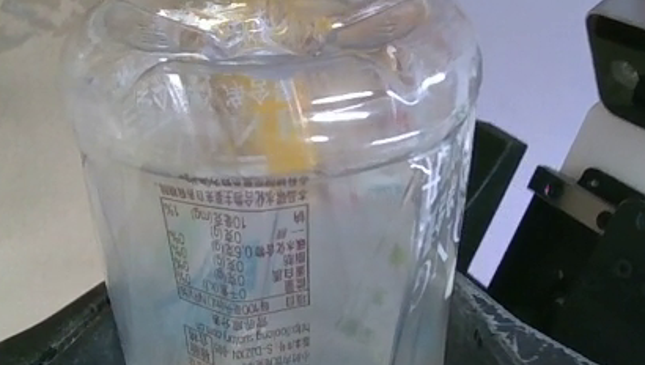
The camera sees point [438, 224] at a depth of 12 cm.
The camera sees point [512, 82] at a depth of 81 cm.
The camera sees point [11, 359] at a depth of 9 cm.
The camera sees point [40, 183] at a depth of 37 cm.
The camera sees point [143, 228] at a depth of 10 cm.
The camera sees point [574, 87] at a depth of 77 cm.
